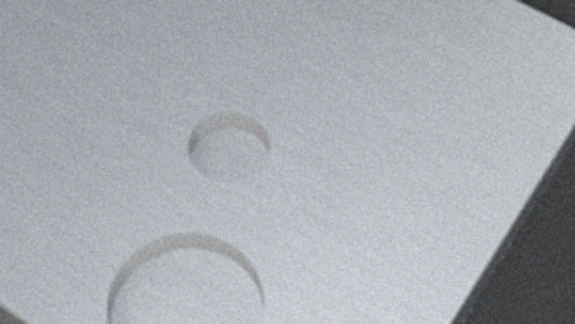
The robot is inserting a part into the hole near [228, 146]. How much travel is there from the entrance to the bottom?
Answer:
8 millimetres
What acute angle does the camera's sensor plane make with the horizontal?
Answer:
31°
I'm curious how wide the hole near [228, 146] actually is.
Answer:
21 millimetres
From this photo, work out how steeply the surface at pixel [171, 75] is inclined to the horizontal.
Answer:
0°
